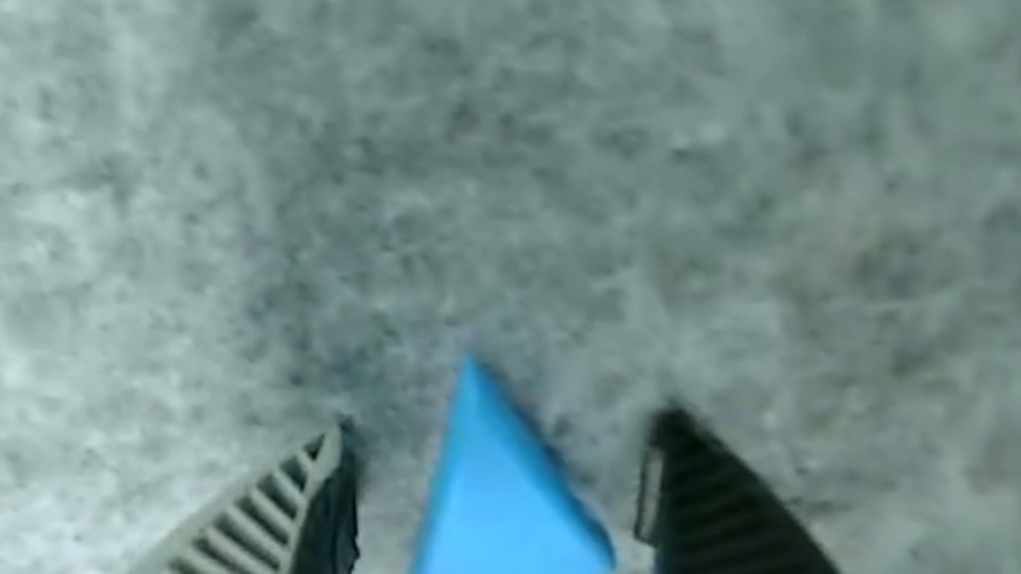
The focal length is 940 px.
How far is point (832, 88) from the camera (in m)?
0.096
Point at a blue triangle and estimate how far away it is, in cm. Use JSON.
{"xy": [510, 545], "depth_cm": 11.7}
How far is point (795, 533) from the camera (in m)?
0.100
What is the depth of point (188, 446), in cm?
11.5
